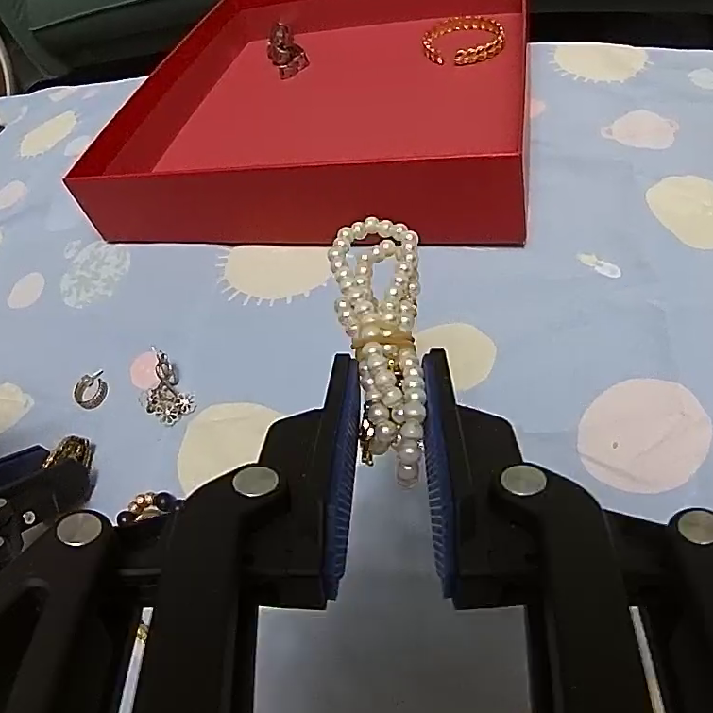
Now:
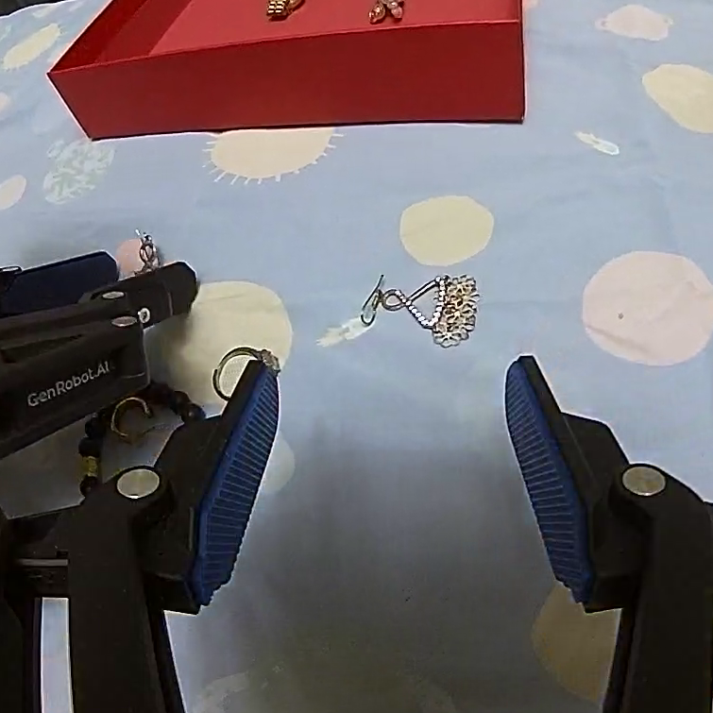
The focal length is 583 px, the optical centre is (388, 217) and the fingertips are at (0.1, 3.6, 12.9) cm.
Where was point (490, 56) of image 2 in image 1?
[493, 186]
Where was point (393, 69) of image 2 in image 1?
[397, 195]
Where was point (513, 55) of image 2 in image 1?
[515, 182]
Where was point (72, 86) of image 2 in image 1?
[85, 192]
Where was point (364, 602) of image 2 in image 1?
[359, 704]
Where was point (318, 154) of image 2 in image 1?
[327, 276]
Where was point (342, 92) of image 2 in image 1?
[349, 214]
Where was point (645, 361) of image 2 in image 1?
[637, 489]
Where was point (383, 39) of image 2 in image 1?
[386, 168]
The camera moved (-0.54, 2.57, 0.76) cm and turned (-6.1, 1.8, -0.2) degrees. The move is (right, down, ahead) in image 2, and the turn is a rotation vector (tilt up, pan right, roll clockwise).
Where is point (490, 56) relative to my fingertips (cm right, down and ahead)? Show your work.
In image 1: (493, 186)
Lens distortion: too large to triangulate
Depth ≈ 21.6 cm
Right of the camera ≈ 3.9 cm
Down from the camera ≈ -6.2 cm
From the fingertips = (right, down, depth) - fingertips = (3.9, -6.2, 21.6) - (0.1, 3.6, 12.9) = (3.8, -9.8, 8.7) cm
Between the fingers? no
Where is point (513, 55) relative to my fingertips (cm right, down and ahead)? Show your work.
In image 1: (515, 182)
Lens distortion: too large to triangulate
Depth ≈ 21.3 cm
Right of the camera ≈ 4.8 cm
Down from the camera ≈ -6.2 cm
From the fingertips = (right, down, depth) - fingertips = (4.8, -6.2, 21.3) - (0.1, 3.6, 12.9) = (4.7, -9.8, 8.4) cm
Between the fingers? no
